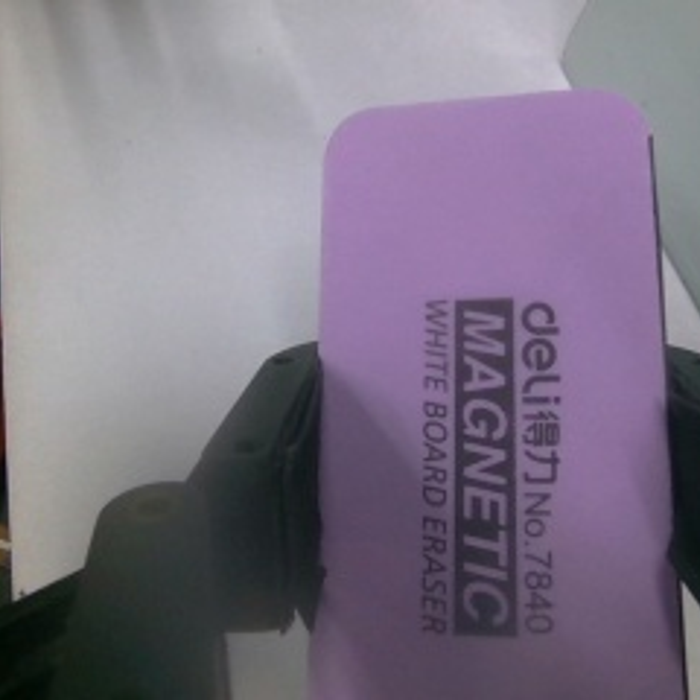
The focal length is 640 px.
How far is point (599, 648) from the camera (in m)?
0.07
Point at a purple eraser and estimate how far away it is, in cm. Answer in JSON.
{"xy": [500, 596], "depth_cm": 7.4}
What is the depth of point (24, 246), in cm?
19.4
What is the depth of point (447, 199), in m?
0.09
